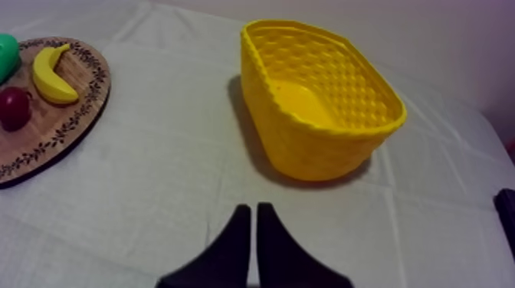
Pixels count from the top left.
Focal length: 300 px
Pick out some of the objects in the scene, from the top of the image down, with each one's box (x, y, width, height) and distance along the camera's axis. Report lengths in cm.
yellow plastic basket: [241, 20, 165, 161]; 45.2 cm
round wooden tray: [0, 38, 110, 150]; 28.8 cm
yellow toy banana: [33, 44, 45, 60]; 30.2 cm
dark red toy fruit: [0, 87, 31, 44]; 26.0 cm

